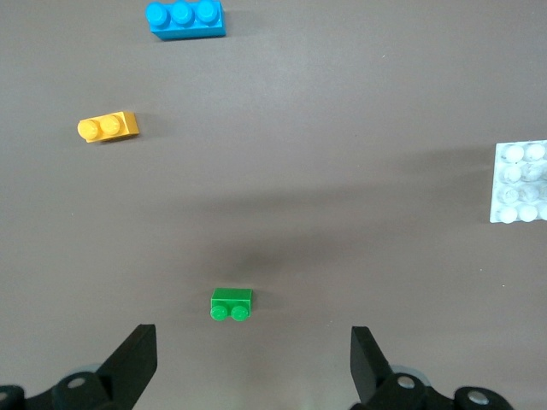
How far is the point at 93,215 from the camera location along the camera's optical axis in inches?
21.07

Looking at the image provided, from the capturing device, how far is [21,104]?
1.598 ft

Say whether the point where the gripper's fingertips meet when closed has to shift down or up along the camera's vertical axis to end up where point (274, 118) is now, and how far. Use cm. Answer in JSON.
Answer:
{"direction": "up", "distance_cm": 19.8}

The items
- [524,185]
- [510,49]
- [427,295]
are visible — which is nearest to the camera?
[510,49]

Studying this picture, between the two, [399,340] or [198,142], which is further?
[399,340]

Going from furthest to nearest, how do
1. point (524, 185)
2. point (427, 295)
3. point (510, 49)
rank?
point (427, 295) > point (524, 185) > point (510, 49)

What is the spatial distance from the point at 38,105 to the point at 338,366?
66.5cm

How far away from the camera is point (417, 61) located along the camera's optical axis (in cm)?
47.7

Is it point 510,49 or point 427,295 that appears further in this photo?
point 427,295

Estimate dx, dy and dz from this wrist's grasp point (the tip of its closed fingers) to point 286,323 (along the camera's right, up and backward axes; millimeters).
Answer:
(29, -143, -429)

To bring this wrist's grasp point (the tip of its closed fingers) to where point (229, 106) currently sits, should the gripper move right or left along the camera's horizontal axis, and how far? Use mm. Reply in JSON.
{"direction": "left", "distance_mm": 59}

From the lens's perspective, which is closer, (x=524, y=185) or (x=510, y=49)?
(x=510, y=49)

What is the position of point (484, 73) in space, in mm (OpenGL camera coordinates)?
(306, 200, -482)

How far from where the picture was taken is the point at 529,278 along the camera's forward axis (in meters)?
0.57

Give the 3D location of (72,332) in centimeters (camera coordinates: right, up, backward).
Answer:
(-37.0, -22.5, -59.5)

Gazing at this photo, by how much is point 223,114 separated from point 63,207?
30.1 cm

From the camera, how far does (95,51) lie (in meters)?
0.47

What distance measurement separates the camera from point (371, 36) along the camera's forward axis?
46.8cm

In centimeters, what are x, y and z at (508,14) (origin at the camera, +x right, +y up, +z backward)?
(32.5, 27.2, -46.2)

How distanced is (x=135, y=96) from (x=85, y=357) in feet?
1.58

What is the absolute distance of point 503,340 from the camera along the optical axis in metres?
0.61

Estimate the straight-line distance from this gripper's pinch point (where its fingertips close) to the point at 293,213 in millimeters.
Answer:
379

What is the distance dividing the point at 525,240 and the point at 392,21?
418 mm

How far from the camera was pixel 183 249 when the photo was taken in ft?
1.81

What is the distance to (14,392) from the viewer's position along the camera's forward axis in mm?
97

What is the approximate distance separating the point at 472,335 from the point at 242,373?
43.3 centimetres

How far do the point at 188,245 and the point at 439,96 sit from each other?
45.6 cm
